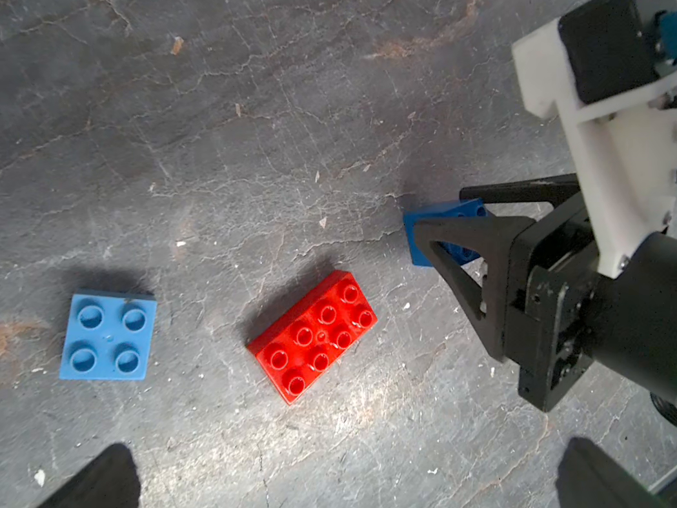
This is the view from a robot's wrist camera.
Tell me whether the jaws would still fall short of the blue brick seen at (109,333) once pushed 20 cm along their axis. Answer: no
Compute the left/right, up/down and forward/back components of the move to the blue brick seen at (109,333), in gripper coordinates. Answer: left: 9.7 cm / down: 3.0 cm / forward: 7.9 cm
